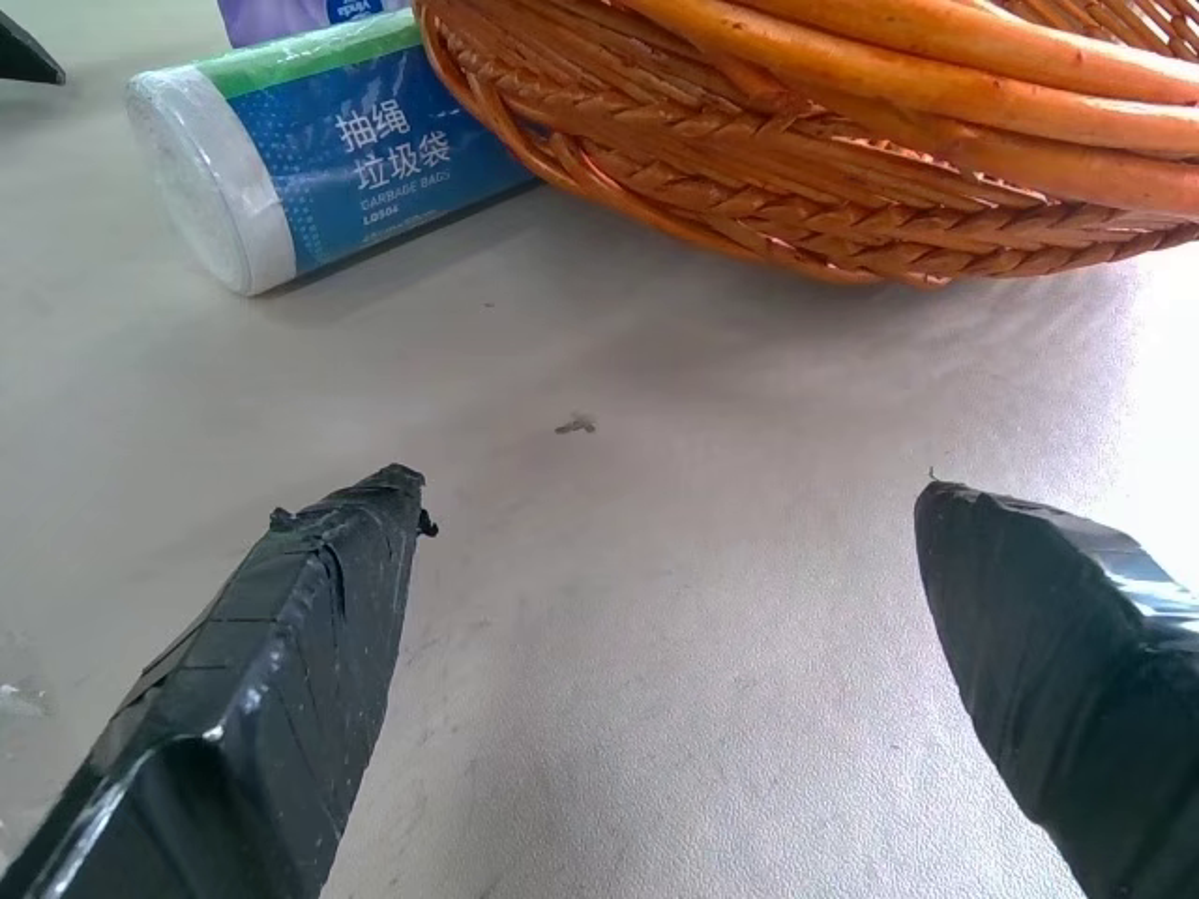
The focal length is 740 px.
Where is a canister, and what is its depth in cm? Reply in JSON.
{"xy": [321, 141], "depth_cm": 17.6}
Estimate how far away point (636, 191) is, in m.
0.17
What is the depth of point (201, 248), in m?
0.19
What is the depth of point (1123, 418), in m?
0.16
